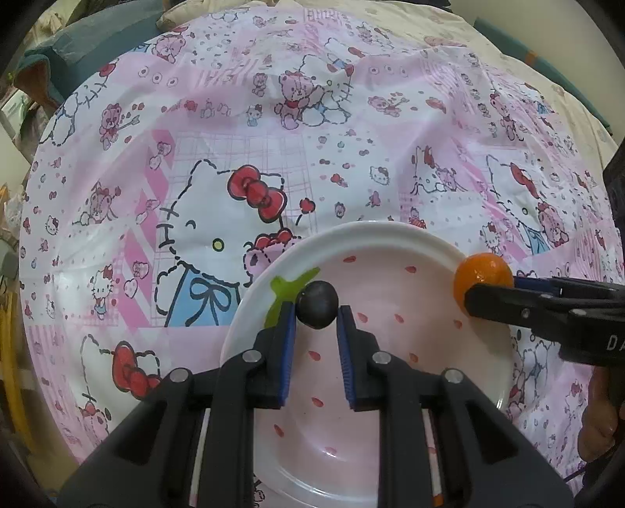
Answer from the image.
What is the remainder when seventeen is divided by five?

The remainder is two.

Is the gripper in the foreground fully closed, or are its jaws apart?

Its jaws are apart.

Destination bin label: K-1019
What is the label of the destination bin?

K-1019

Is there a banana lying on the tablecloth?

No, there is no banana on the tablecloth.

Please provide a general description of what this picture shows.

Robotic grippers are handling small round objects over a pale pink dish on a table covered with a cartoon-patterned cloth.

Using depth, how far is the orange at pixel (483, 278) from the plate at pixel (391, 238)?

68 mm

